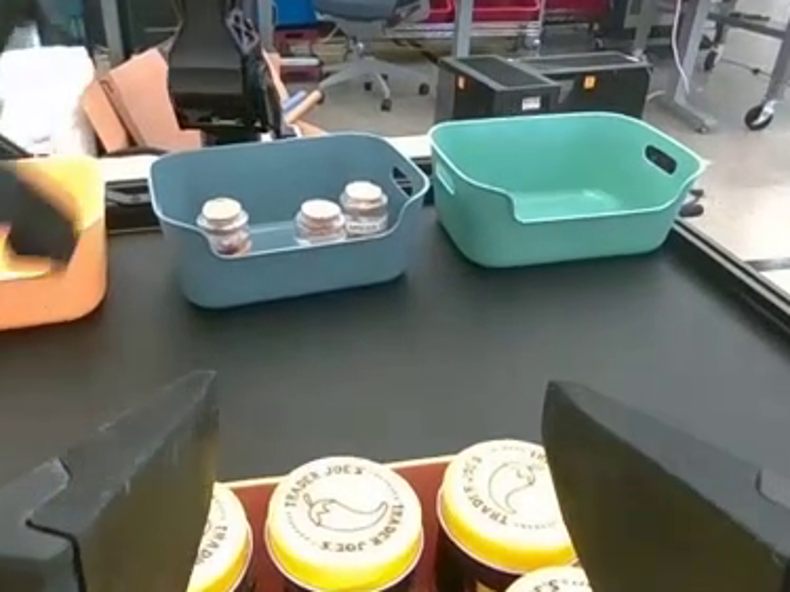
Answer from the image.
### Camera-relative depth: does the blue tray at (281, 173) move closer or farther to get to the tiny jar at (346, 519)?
Closer

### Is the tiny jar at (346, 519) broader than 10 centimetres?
No

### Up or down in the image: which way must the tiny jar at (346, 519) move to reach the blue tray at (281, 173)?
Up

